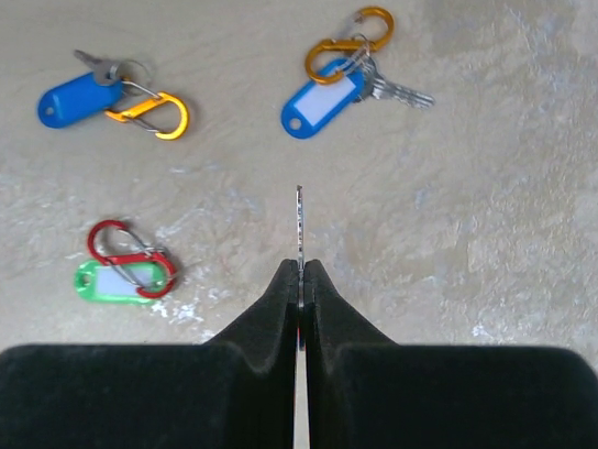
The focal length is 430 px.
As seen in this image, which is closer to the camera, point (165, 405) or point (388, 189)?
point (165, 405)

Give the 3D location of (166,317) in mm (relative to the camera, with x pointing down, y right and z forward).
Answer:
(49, -70, 228)

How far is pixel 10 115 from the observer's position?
0.751ft

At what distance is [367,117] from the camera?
0.222 metres

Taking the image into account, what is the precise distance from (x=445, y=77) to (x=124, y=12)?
17.1 cm

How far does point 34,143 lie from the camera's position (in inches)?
9.00

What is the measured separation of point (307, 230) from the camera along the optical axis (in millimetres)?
224

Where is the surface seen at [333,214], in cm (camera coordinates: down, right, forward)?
(-0.5, 1.8, 22.4)

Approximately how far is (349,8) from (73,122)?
0.509ft

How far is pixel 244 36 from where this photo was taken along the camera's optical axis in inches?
8.80

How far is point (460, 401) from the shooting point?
0.031 meters

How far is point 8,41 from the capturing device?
228 mm

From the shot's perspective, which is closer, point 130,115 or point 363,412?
point 363,412

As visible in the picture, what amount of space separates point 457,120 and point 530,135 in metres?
0.038

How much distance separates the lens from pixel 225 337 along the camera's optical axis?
83 millimetres

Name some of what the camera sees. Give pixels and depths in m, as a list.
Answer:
- thin silver key blade (299,218): 0.217 m
- red clip (144,259): 0.220 m
- orange clip (357,43): 0.215 m
- yellow clip (172,100): 0.219 m
